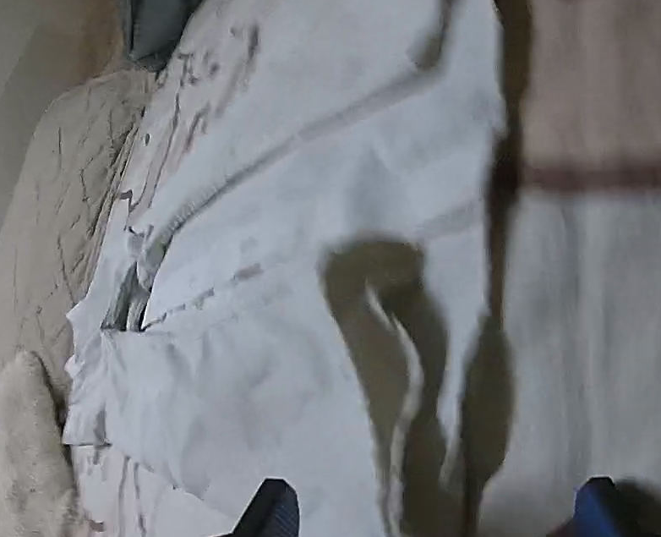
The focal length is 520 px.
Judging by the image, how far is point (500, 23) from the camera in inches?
6.23

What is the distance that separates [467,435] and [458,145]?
0.288 ft

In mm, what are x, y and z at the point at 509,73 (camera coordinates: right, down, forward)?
(53, -63, 148)

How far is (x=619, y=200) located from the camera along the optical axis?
108mm

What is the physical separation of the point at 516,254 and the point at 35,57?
1.52m

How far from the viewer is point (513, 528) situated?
103 millimetres

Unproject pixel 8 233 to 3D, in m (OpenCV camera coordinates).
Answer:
(-0.623, -0.091, 0.860)

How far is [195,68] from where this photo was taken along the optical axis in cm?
56.7

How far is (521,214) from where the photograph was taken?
0.13m

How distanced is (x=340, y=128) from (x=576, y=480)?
0.546ft

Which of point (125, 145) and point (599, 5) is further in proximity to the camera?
point (125, 145)

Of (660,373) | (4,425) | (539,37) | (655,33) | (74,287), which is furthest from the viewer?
(74,287)

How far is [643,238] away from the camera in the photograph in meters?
0.10

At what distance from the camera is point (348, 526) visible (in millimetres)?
140

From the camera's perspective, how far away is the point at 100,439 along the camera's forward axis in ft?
1.47

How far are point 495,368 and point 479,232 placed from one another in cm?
3.9

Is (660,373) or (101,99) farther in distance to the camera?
(101,99)
